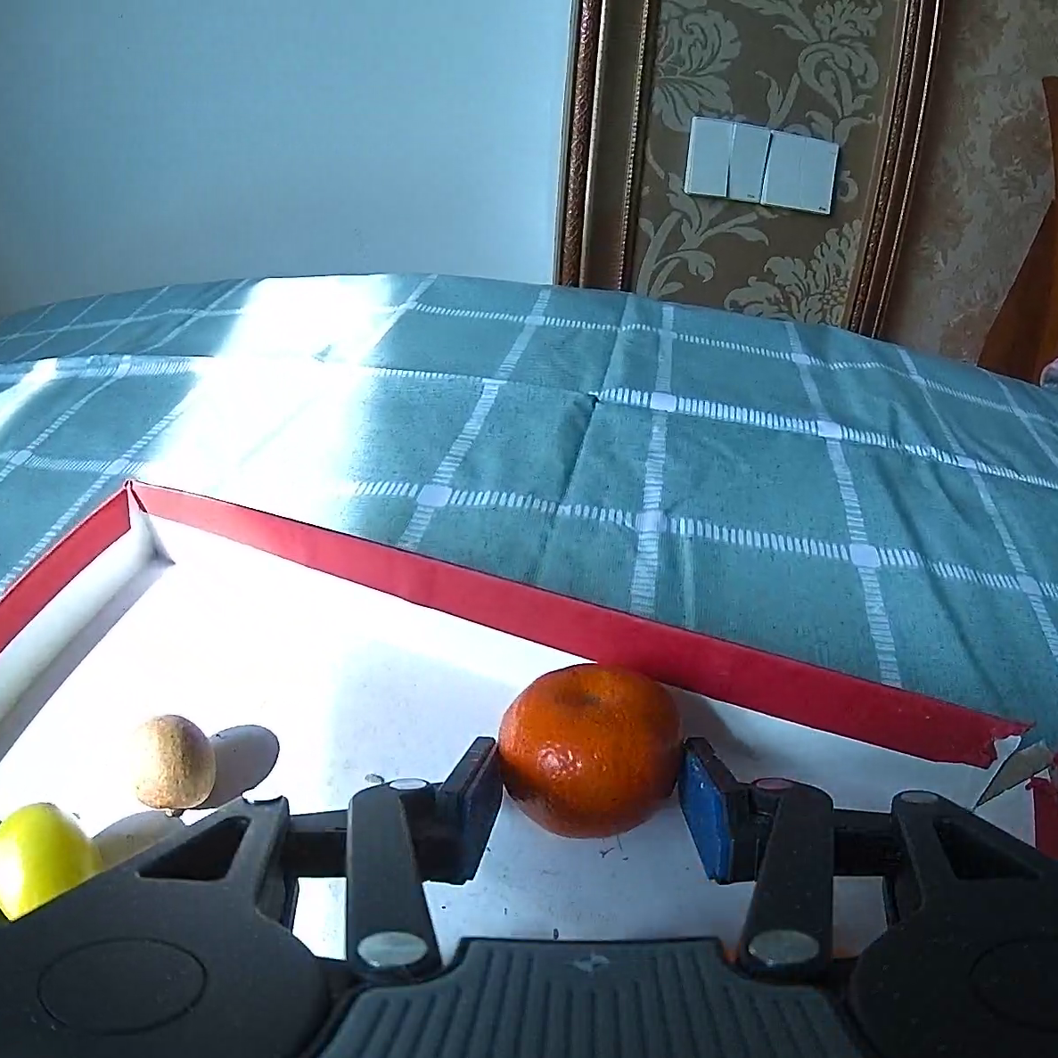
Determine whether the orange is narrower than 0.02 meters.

No.

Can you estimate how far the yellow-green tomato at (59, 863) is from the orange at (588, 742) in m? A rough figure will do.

They're about 0.13 meters apart.

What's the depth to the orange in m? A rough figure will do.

Its depth is about 0.13 meters.

